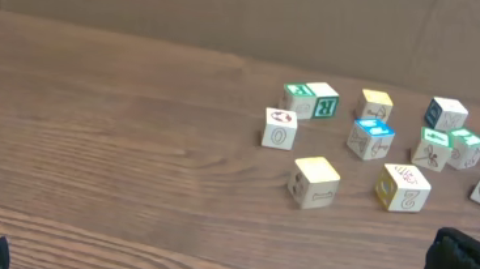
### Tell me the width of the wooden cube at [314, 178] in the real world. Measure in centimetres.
Probably around 4.2 cm.

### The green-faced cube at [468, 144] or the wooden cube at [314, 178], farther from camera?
The green-faced cube is further away.

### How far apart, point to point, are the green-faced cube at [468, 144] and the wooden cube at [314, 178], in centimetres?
It's about 19.3 cm.

